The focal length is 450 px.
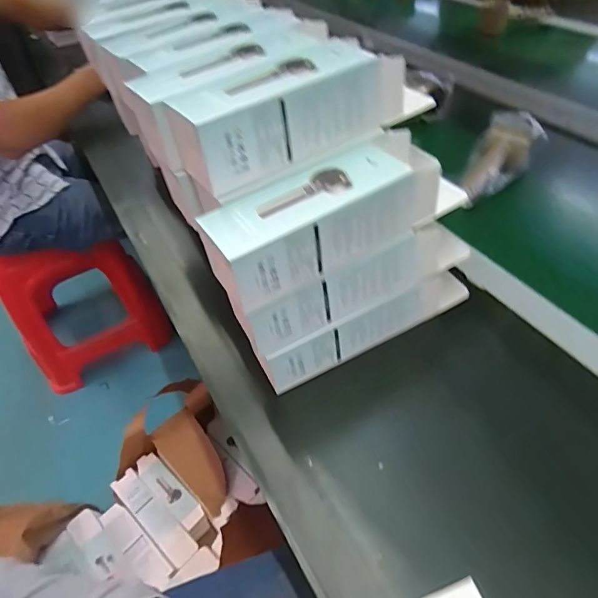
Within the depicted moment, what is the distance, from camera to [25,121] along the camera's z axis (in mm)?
802

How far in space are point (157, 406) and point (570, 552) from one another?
3.269 feet

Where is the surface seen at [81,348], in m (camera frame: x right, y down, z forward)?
(-0.623, 0.143, 1.281)

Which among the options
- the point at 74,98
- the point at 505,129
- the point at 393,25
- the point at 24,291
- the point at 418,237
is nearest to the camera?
the point at 418,237

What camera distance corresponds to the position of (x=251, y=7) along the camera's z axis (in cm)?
47.2

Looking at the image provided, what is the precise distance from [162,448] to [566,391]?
933 mm

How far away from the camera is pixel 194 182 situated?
1.263ft

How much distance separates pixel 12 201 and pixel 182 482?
734mm

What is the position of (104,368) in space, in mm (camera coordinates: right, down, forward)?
(-579, 207, 1327)

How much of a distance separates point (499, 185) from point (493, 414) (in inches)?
12.24

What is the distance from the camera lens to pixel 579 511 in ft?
1.296

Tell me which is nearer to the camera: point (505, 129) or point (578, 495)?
point (578, 495)

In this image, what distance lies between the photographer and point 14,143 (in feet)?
2.767

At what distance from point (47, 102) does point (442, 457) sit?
853mm

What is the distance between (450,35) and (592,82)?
0.472 m

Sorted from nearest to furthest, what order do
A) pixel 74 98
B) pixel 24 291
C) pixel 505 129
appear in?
pixel 505 129, pixel 74 98, pixel 24 291

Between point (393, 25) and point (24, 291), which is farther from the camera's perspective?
point (393, 25)

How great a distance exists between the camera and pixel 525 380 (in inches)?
17.05

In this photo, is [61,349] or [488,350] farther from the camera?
[61,349]

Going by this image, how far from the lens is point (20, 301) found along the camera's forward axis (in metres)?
1.153

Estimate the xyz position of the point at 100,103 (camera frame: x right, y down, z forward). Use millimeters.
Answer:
(-369, -363, 830)

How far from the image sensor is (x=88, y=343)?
1.278 m

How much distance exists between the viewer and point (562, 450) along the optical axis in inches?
16.31
